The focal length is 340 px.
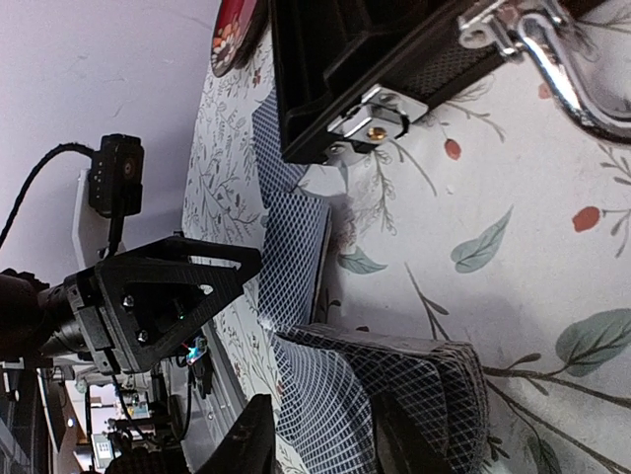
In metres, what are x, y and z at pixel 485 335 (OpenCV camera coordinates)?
(0.051, 0.030, 0.090)

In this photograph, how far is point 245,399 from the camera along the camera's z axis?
0.886ft

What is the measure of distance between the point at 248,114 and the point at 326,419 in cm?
23.5

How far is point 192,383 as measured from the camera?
46.4 centimetres

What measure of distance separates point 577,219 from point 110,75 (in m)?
0.576

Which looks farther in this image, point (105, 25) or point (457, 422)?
point (105, 25)

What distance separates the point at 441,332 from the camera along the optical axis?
104 mm

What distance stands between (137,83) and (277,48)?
0.428m

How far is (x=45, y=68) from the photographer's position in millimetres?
354

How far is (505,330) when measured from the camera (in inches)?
3.32

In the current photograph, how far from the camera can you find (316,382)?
4.59 inches

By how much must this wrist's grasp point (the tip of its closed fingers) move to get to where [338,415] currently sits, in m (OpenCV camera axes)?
(0.006, 0.009, 0.010)

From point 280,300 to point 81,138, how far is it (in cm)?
48.2

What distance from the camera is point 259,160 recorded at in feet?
0.728

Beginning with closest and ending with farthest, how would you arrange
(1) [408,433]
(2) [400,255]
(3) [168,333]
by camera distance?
1. (1) [408,433]
2. (2) [400,255]
3. (3) [168,333]

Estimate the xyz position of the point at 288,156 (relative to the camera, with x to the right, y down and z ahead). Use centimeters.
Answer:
(-1.1, -3.1, 12.9)

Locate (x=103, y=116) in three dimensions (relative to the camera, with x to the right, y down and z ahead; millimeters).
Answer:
(-342, -189, 439)

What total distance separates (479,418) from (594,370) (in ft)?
0.116

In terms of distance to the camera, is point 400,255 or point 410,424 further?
point 400,255

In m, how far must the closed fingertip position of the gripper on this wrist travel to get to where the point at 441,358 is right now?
0.039

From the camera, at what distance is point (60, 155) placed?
428mm

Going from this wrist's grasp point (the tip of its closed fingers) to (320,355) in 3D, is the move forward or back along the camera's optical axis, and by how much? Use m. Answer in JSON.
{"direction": "forward", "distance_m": 0.021}

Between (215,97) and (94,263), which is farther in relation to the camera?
(215,97)

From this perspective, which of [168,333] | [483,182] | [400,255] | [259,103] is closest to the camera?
[483,182]

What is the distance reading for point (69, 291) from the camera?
0.156 meters

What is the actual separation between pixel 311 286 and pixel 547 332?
0.107 m

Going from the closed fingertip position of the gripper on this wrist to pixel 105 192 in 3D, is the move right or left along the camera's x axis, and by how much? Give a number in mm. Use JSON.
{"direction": "left", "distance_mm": 131}
